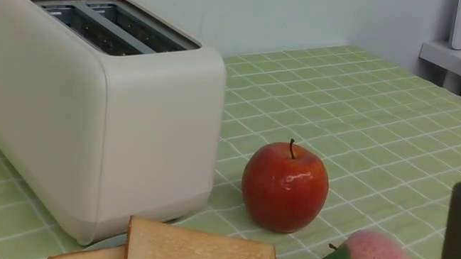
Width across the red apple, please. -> 8.0 centimetres.
